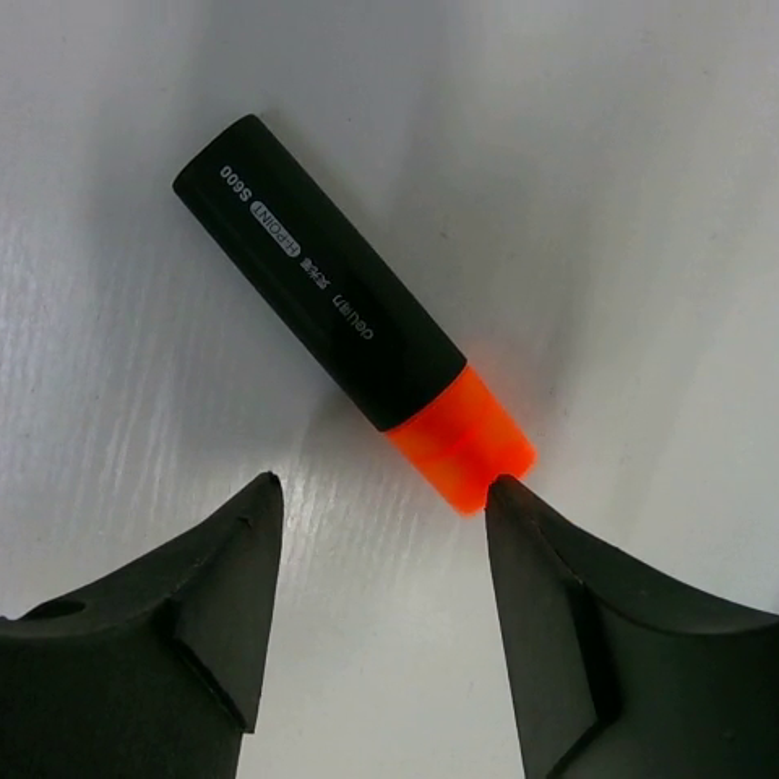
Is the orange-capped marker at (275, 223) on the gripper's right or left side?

Left.

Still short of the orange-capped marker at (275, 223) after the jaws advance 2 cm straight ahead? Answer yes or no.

Yes.

